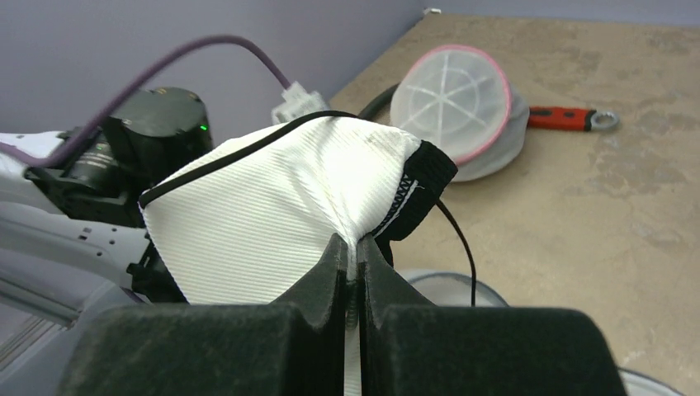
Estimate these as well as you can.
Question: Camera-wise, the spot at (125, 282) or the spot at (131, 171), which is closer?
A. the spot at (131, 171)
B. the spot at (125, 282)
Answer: A

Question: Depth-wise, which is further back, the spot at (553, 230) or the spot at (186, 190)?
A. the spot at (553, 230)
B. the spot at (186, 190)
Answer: A

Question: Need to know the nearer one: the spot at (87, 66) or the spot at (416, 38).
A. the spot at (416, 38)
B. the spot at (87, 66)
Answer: B

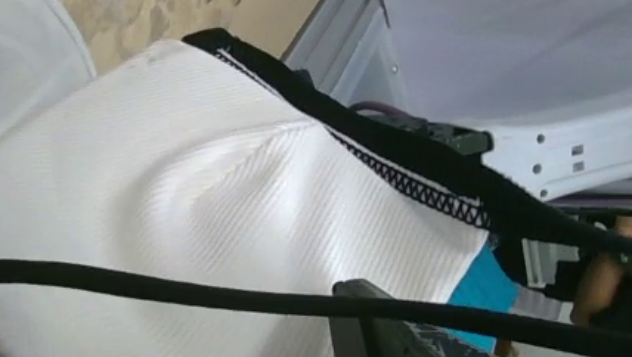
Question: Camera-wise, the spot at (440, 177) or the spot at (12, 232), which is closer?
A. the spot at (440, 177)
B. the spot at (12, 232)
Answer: B

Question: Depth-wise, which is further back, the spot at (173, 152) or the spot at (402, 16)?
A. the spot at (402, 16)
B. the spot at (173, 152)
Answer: A

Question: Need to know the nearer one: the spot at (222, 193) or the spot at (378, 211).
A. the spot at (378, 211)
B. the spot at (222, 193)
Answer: B

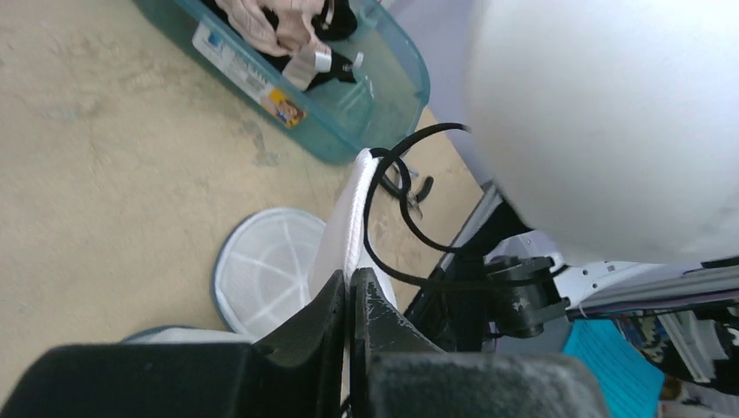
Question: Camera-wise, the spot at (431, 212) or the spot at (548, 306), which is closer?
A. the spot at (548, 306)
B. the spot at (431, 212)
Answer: A

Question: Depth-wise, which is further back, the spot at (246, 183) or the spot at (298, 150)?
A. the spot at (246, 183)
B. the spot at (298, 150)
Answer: B

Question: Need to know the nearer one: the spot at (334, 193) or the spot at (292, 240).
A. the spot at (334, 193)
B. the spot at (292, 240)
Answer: B

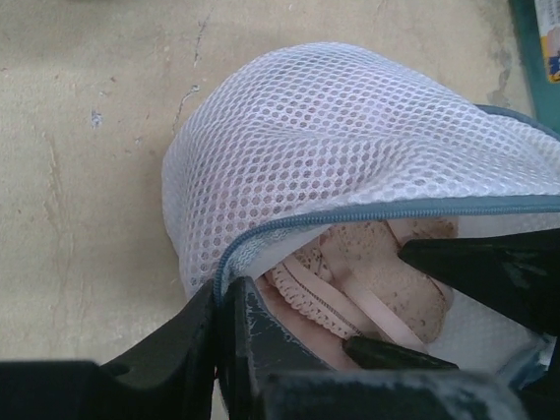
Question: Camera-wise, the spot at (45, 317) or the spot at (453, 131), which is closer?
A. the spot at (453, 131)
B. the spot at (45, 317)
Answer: A

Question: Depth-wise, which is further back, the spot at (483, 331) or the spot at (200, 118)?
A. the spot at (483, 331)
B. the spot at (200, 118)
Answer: A

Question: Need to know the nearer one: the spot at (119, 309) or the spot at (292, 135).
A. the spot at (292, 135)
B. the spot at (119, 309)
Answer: A

